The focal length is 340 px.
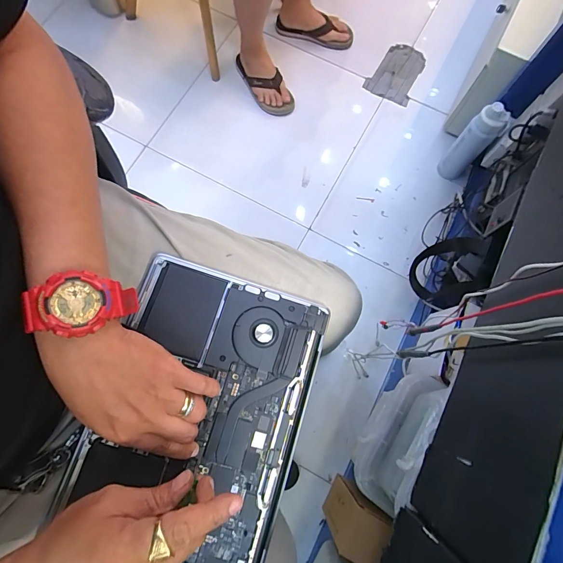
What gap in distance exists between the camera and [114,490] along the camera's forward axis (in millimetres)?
261

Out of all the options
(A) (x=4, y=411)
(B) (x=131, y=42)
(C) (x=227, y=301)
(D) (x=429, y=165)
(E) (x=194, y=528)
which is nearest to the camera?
(E) (x=194, y=528)

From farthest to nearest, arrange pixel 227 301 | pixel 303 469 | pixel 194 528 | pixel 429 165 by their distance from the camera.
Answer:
pixel 429 165
pixel 303 469
pixel 227 301
pixel 194 528

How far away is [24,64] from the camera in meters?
0.25

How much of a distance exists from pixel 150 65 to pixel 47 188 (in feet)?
4.29

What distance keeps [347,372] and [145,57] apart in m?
1.34

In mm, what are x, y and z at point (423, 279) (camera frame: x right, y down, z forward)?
(419, -5, 1013)

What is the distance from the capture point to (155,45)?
1289mm

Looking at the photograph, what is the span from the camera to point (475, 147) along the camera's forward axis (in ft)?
3.26

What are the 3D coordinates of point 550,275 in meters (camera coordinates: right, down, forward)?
(0.247, -0.005, 0.316)

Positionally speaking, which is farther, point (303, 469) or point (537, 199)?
point (303, 469)

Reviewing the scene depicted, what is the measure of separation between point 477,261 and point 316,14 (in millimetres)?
1053

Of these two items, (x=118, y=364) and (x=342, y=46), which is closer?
(x=118, y=364)

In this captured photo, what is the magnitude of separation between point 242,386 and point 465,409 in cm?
25.0

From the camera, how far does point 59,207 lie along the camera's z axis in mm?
269

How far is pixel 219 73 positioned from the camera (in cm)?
122.7

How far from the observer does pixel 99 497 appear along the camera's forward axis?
0.25 metres

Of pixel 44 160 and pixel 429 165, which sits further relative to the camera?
pixel 429 165

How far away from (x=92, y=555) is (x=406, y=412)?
0.54m

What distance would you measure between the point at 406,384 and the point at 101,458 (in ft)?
1.70

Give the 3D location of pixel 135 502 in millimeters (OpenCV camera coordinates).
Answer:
(-109, 164, 256)

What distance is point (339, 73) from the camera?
4.182 ft

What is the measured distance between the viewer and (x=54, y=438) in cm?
34.8
